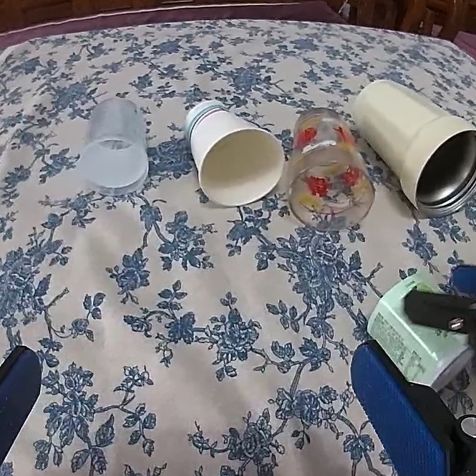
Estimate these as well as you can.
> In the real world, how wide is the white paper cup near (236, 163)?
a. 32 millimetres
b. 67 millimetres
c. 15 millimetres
b. 67 millimetres
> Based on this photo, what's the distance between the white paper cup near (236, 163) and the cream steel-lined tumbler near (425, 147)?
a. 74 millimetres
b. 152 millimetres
b. 152 millimetres
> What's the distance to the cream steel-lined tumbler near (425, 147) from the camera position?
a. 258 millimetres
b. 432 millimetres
a. 258 millimetres
